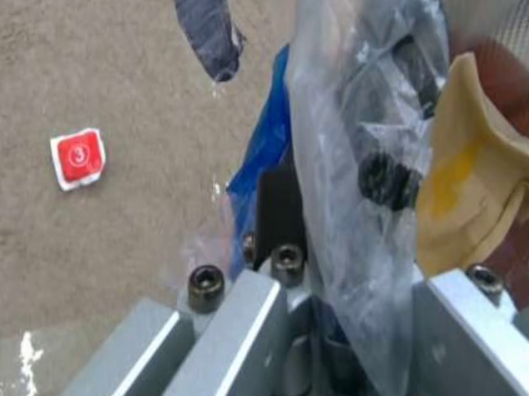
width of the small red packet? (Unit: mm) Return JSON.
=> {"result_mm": 50}
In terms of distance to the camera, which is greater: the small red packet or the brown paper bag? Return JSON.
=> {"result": "small red packet"}
